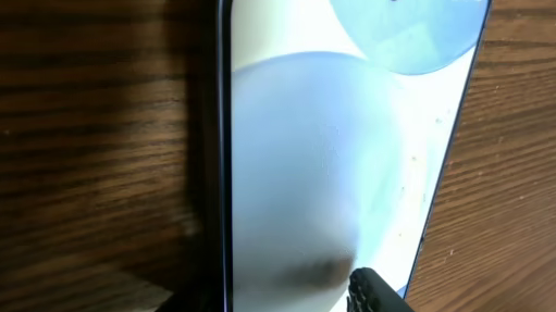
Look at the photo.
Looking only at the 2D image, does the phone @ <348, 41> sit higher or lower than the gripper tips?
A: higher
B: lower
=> A
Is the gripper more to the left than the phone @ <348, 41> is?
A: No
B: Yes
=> B
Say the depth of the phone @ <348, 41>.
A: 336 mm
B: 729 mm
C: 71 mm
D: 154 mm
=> C
